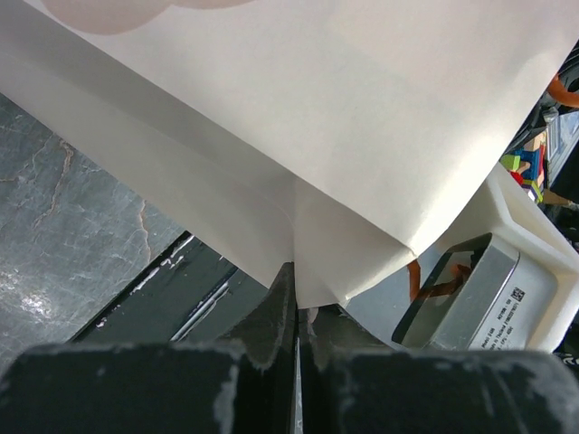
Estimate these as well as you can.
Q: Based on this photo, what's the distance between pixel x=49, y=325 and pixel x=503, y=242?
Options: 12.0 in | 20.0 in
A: 12.0 in
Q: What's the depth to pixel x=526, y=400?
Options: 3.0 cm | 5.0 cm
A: 3.0 cm
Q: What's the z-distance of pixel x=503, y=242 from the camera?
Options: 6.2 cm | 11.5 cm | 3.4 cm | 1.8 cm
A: 11.5 cm
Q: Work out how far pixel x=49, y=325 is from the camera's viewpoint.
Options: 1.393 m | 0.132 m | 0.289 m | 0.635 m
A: 0.289 m
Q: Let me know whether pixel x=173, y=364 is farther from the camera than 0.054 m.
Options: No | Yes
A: No
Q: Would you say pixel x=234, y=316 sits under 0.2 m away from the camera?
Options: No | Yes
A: No
